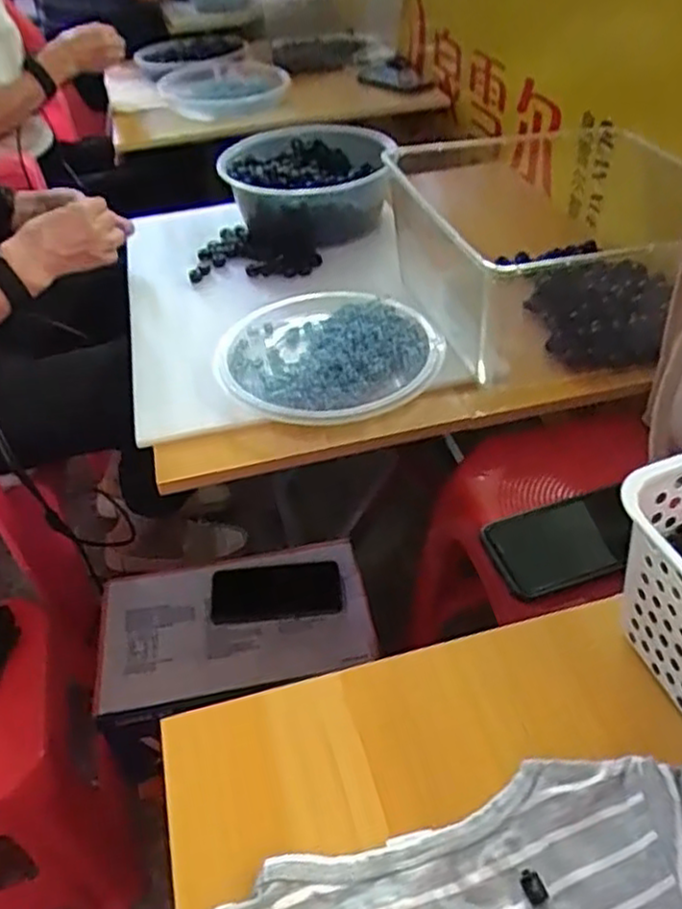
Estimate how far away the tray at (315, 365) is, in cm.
75.2
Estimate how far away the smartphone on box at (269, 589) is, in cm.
93.5
